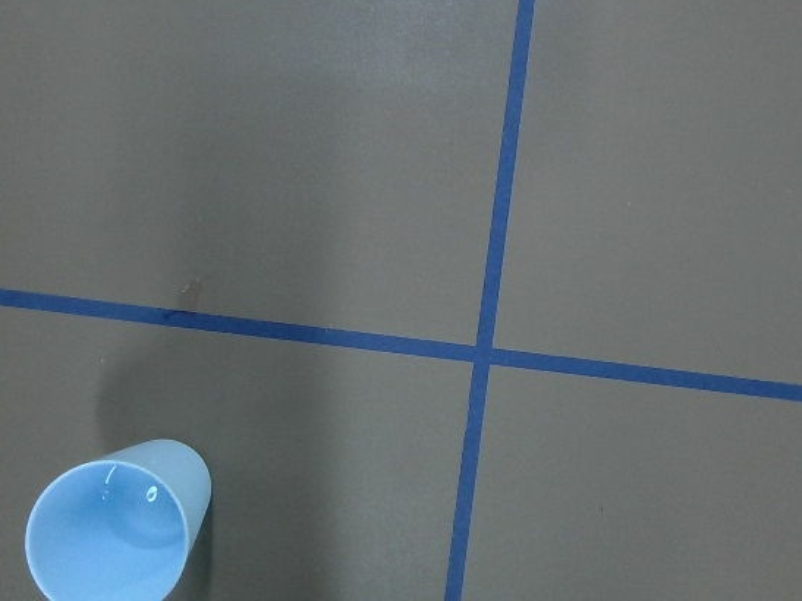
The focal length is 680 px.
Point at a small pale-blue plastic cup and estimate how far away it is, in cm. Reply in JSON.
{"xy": [112, 528], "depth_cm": 38.7}
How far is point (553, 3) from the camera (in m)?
0.418
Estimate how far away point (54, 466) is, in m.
0.402
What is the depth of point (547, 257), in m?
0.414
